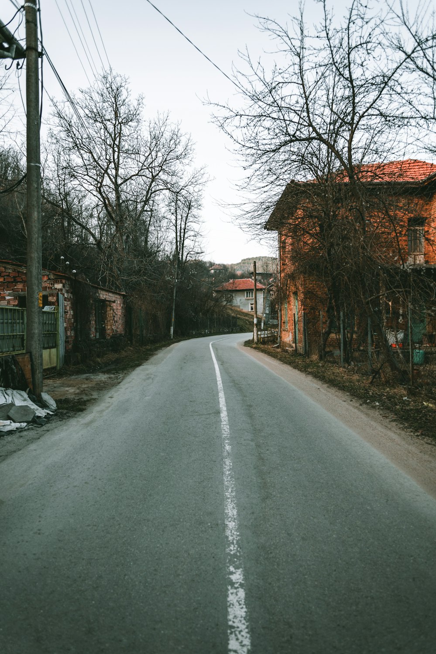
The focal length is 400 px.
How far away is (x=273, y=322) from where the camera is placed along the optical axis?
193ft

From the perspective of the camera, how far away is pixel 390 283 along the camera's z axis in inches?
393

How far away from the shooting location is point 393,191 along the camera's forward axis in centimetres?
1103

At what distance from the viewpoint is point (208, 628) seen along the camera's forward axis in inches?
87.5

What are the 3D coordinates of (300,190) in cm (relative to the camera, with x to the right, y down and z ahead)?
(245, -405, 1198)

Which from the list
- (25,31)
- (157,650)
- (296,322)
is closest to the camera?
(157,650)

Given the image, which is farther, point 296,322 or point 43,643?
point 296,322

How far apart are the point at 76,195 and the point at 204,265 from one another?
1065 inches

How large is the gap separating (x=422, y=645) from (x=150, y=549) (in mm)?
1780

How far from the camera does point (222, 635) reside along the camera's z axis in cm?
217

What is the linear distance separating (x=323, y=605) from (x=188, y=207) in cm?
3413

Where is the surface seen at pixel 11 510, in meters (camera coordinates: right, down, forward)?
(-1.84, 1.63, 3.59)

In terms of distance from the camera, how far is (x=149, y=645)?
6.88 feet

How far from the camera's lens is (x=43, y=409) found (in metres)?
7.15

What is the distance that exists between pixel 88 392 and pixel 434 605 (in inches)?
315

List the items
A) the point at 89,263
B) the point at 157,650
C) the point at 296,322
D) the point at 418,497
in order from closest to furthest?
the point at 157,650 → the point at 418,497 → the point at 296,322 → the point at 89,263

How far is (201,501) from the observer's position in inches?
146

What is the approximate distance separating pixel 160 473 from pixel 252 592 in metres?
2.03

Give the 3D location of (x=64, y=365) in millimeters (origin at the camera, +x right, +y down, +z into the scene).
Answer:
(-4737, 1191, 12487)

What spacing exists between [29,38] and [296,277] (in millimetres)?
11870

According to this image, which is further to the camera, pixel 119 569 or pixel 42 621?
pixel 119 569

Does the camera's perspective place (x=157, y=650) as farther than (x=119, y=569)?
No

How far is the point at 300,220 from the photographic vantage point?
43.7 ft
